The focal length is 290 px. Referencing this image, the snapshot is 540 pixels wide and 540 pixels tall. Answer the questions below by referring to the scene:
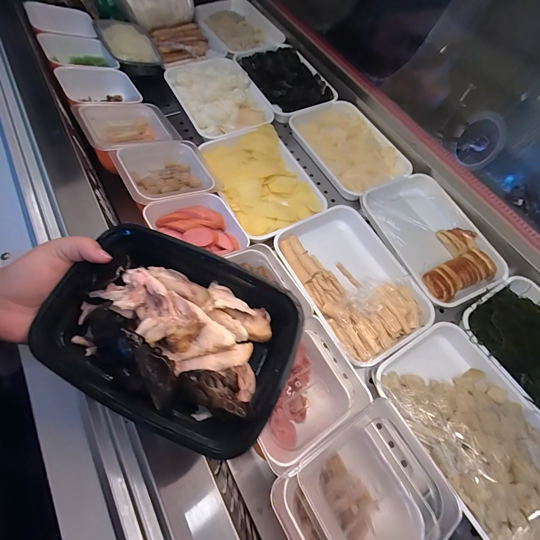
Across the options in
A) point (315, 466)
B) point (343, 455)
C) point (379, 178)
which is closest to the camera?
point (315, 466)

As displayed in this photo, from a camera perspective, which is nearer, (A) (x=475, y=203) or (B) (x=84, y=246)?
(B) (x=84, y=246)

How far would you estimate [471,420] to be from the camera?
1.431ft

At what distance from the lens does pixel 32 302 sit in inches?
9.62

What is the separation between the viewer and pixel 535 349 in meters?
0.502

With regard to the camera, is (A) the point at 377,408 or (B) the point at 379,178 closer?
(A) the point at 377,408

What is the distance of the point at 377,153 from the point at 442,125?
1.544 meters

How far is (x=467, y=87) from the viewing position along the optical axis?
1682mm

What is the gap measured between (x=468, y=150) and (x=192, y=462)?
2.278m

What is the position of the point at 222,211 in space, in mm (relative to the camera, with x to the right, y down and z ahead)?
(-94, -116, 576)

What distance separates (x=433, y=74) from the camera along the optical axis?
5.403 feet

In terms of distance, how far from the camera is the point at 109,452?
0.262m

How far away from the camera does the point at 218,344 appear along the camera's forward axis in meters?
0.244

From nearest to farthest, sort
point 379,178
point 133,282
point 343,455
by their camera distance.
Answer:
point 133,282 → point 343,455 → point 379,178

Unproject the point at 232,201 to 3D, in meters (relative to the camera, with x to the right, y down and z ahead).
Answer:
(-0.080, -0.146, 0.623)

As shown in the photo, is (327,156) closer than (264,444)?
No

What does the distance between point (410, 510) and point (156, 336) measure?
0.377 m

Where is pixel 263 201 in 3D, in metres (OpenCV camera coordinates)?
(-0.013, -0.150, 0.637)

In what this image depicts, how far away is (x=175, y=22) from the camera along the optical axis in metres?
0.840

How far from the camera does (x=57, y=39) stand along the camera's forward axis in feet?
2.292

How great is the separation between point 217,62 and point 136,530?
98.8 cm

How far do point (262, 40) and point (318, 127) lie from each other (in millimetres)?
409

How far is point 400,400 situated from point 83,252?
46.6 cm
